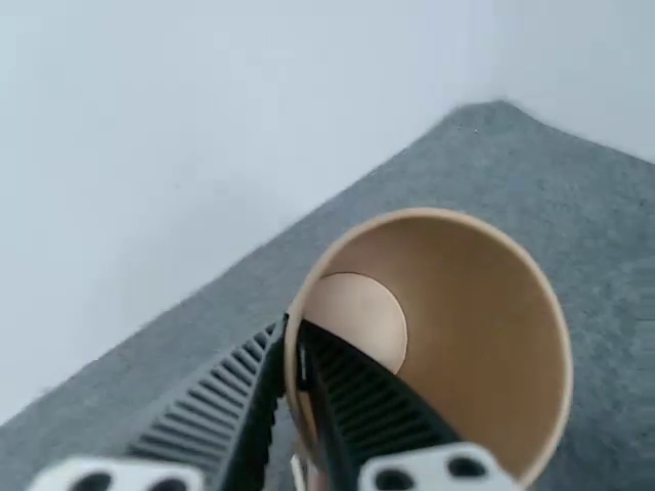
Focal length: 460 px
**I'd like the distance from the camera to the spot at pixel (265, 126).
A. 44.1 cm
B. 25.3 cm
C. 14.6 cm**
A

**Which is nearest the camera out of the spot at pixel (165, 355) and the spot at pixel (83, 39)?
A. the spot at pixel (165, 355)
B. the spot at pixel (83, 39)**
B

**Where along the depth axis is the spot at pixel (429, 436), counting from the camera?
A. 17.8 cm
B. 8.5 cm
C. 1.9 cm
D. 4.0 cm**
B

